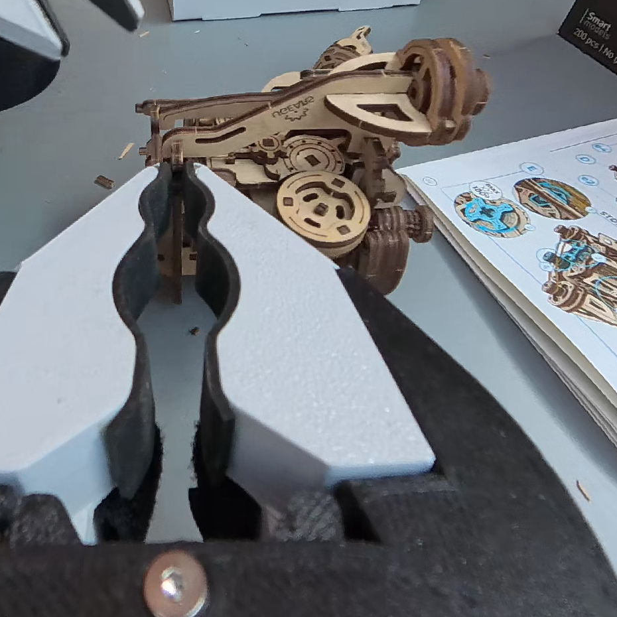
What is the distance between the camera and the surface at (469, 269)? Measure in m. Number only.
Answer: 0.238
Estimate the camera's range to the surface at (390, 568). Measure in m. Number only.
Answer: 0.060
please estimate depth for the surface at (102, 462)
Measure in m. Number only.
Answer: 0.070
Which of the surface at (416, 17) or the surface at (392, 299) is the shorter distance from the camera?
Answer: surface at (392, 299)
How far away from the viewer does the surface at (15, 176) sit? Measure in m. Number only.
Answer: 0.216
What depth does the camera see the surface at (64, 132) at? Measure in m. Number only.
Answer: 0.236
